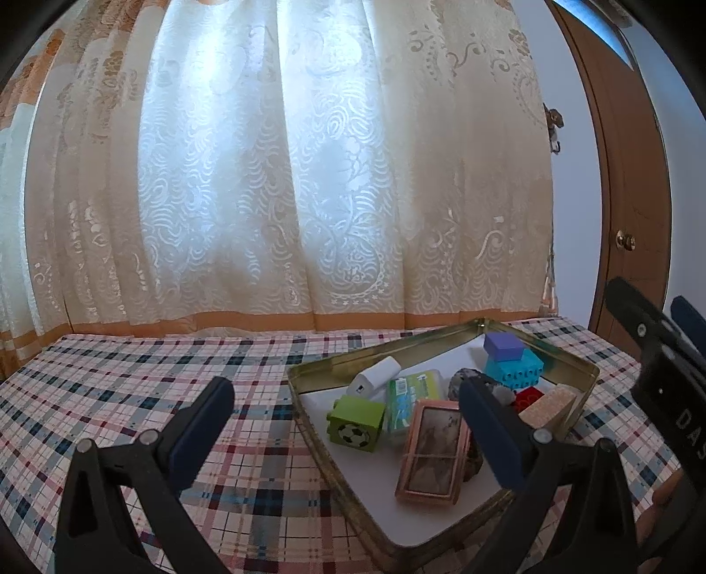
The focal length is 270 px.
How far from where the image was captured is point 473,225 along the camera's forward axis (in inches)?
14.61

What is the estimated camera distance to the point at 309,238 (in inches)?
14.67

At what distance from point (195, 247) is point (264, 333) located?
0.179 metres

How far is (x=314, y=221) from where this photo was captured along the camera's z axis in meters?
0.363

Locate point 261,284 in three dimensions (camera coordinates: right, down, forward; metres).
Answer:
(-0.124, -0.027, 0.388)

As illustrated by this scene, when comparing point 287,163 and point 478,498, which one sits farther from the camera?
point 287,163

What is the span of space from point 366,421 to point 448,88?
1.458 feet

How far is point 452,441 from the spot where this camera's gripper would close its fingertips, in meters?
0.089

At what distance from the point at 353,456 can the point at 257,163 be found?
0.355 meters

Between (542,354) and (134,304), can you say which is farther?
(134,304)

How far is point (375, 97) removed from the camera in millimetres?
294

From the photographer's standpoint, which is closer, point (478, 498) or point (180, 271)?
point (478, 498)

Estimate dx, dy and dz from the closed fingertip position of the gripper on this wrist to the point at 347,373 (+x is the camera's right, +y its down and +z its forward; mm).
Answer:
(2, 37, 137)

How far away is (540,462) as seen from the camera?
0.161 feet

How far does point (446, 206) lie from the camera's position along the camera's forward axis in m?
0.363

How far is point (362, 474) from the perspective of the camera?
0.553 feet

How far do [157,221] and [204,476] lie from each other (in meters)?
0.358

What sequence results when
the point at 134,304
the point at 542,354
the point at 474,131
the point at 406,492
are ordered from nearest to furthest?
the point at 406,492, the point at 542,354, the point at 474,131, the point at 134,304

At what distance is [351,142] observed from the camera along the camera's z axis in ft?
1.040

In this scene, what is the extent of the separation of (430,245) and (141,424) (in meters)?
0.441

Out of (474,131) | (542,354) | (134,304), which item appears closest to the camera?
(542,354)

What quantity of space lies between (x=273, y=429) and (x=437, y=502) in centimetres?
15.5

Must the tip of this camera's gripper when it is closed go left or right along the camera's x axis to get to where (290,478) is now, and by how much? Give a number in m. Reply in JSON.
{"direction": "left", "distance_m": 0.042}

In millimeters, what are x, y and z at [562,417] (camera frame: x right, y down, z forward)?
(171, 90, 148)

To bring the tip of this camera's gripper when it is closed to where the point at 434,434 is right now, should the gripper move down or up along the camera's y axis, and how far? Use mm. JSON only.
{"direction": "down", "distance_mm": 50}

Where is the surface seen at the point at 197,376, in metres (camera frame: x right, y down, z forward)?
(-0.186, 0.093, 0.295)

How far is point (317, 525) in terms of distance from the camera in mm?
130
